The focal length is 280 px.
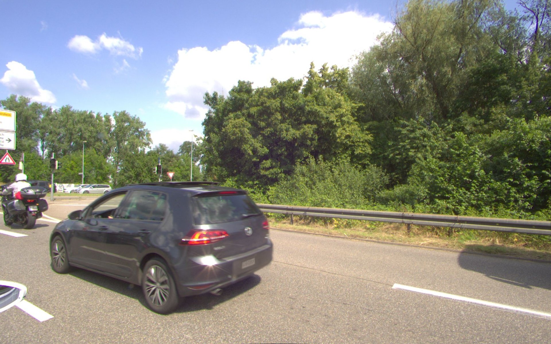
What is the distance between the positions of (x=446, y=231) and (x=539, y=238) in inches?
80.9

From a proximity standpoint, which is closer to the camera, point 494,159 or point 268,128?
point 494,159

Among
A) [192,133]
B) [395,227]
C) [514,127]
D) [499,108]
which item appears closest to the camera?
[395,227]

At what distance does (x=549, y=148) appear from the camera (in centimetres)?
957

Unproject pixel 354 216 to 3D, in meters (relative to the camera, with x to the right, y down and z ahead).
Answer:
(2.51, 1.19, 8.93)

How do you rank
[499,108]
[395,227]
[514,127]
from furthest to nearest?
[499,108]
[514,127]
[395,227]

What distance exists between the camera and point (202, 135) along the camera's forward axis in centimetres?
4510

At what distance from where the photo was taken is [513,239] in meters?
7.37

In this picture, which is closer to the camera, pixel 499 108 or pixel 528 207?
pixel 528 207

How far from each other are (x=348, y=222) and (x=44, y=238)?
8845 millimetres

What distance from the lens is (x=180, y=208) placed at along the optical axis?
3.37 meters

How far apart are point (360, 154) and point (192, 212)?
22288mm

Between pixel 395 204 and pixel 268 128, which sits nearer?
pixel 395 204

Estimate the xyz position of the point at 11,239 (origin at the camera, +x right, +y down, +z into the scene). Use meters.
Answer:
(-6.60, 1.50, 7.04)

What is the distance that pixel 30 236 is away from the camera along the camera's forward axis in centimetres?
743

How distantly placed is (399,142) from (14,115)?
27541mm

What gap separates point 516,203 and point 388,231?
457 cm

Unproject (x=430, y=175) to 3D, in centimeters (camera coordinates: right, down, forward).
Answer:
(599, -9, 1095)

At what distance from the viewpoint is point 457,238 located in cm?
768

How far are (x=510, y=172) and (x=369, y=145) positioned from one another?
14.2m

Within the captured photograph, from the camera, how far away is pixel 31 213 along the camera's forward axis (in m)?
8.53

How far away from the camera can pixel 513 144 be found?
979 centimetres

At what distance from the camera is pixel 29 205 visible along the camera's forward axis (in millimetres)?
8663
